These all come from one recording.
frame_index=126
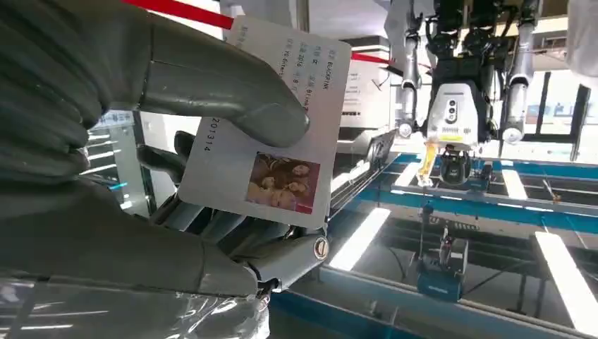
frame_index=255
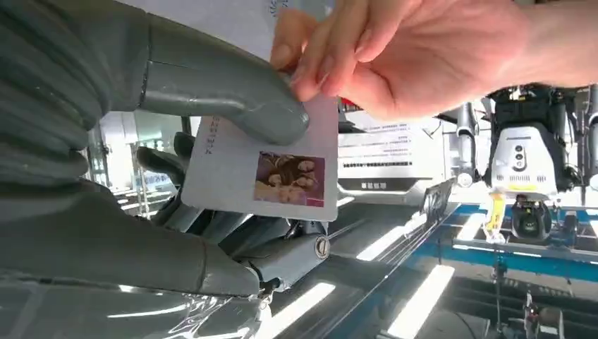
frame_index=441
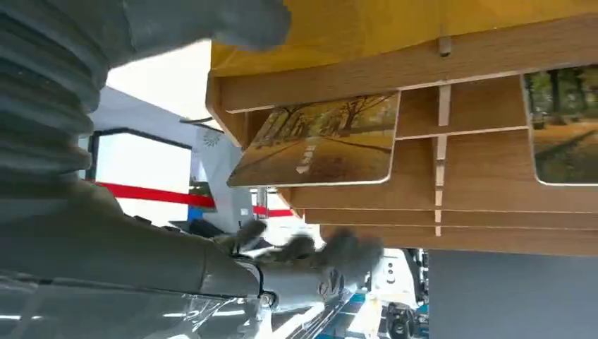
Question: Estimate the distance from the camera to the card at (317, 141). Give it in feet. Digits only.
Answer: 0.3

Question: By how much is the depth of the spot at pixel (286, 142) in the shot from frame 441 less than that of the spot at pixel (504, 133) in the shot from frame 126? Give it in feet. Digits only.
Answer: 5.2

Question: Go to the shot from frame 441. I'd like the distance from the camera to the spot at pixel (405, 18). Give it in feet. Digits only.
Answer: 0.4

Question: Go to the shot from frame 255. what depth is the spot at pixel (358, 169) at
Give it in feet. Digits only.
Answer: 27.2

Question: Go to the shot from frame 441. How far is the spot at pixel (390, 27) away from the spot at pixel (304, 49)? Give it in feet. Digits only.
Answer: 0.1

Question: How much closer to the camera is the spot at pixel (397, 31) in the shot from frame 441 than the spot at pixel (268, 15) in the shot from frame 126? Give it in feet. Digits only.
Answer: 3.4

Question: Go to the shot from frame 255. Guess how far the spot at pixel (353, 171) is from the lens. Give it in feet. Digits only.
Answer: 27.6

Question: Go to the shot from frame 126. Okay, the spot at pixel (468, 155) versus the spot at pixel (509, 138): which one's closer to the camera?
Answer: spot at pixel (509, 138)

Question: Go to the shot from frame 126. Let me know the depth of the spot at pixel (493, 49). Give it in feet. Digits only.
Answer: 5.6

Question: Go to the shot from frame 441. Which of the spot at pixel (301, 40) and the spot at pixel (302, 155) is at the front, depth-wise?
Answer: spot at pixel (302, 155)

